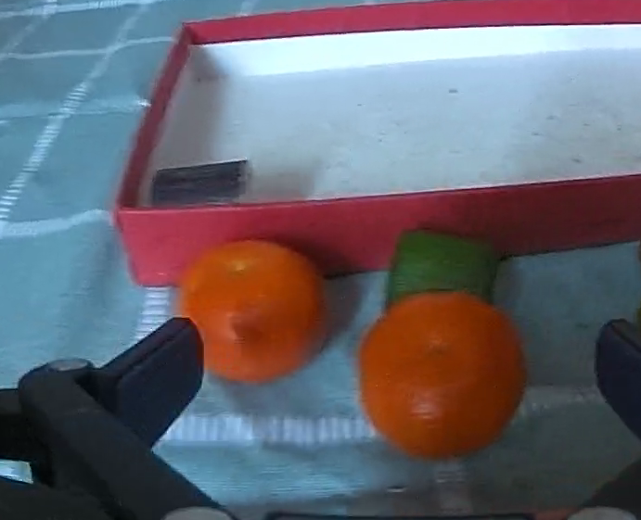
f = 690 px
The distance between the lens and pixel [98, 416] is 9 cm.
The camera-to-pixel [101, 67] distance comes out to 41 cm.
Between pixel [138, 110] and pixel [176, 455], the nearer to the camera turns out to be pixel [176, 455].
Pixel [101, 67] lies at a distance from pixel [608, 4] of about 31 cm.
